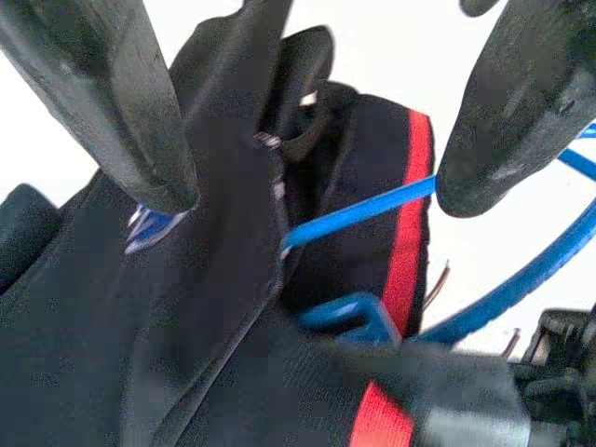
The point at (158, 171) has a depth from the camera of 7.5 centimeters.
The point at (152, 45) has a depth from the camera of 6.8 centimeters.
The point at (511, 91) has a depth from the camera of 6.4 centimeters.
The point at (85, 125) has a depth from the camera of 6.0 centimeters.
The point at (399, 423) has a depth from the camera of 8.8 centimeters.
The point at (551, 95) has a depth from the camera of 5.6 centimeters.
